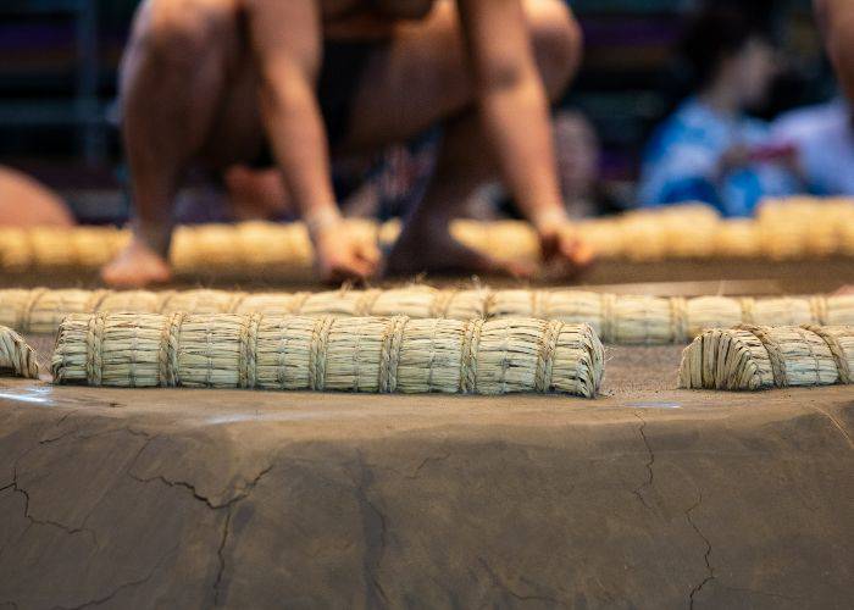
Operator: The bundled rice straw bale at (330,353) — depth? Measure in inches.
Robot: I'd estimate 107.8 inches.
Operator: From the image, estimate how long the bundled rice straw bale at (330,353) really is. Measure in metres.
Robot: around 0.697 metres
